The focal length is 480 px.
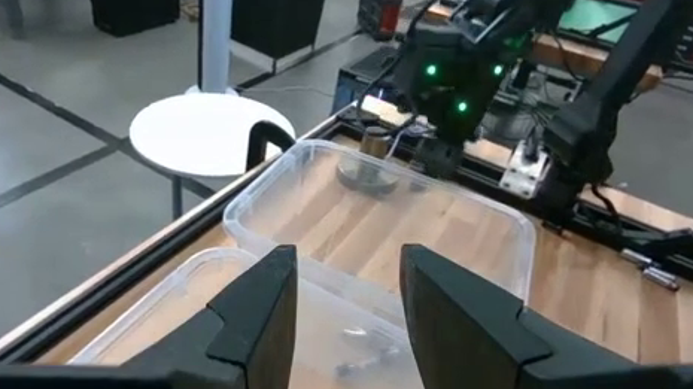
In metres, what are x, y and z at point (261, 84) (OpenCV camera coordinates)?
(-0.567, -0.733, 3.163)

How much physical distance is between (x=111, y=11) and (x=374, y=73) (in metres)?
2.273

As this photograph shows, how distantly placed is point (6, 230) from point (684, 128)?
431.1 cm

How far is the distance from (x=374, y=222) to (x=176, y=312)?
29.4 centimetres

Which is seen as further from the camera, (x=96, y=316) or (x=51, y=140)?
(x=51, y=140)

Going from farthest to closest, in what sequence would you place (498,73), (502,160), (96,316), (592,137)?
(502,160), (592,137), (498,73), (96,316)

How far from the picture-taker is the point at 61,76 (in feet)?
8.919

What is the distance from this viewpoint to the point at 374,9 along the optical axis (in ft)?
13.507

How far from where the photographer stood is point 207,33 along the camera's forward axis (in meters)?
2.551

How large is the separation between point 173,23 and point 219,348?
410.6 cm

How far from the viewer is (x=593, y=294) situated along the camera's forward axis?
0.644 metres

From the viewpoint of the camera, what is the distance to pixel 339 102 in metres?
2.117

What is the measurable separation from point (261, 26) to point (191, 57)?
1.730 ft

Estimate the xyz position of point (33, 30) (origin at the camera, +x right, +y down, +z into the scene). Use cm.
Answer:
(-217.5, -114.0, 316.0)

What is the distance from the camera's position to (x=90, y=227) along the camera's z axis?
1.798m

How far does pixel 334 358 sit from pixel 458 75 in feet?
1.113

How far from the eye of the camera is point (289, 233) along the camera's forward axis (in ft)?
2.064

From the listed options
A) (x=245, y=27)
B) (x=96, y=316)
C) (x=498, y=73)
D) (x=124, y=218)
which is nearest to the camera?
(x=96, y=316)

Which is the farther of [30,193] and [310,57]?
[310,57]

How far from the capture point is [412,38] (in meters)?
0.541

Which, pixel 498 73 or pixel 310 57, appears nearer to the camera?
pixel 498 73

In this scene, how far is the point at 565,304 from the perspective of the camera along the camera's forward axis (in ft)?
2.030

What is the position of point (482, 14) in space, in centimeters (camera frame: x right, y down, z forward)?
(14.8, -19.9, 53.7)
